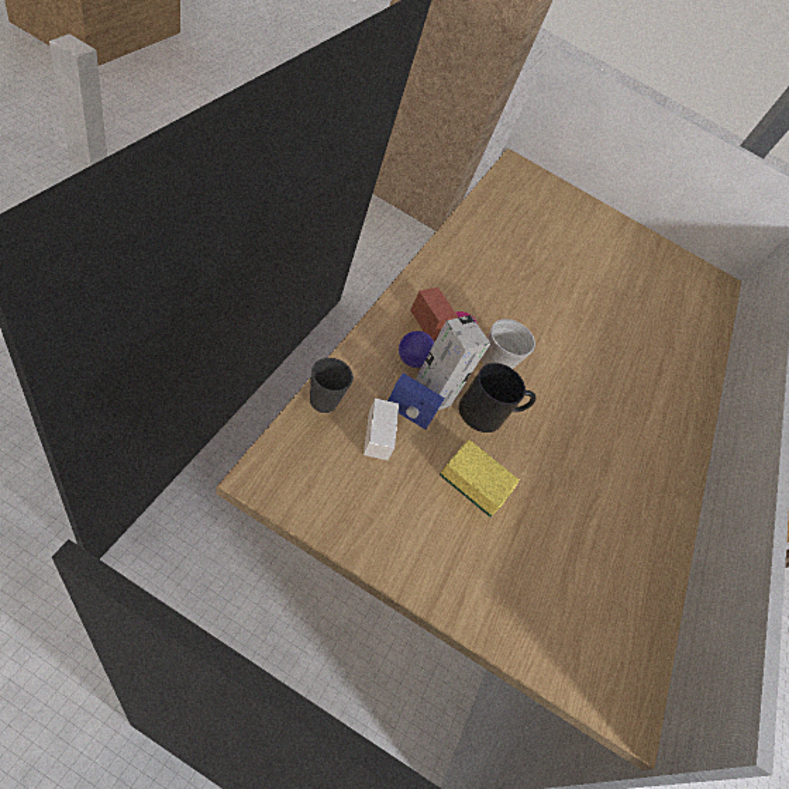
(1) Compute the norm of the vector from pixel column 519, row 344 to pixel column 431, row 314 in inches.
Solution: 7.0
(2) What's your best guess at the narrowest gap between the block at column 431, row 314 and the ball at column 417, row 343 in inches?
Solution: 1.4
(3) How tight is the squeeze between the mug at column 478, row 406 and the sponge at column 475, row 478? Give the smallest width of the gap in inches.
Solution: 2.1
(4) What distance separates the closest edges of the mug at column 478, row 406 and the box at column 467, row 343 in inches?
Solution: 0.6
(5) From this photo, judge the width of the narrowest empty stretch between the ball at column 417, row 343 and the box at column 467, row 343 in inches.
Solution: 0.7
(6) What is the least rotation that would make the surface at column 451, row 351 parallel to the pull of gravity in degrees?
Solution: 0
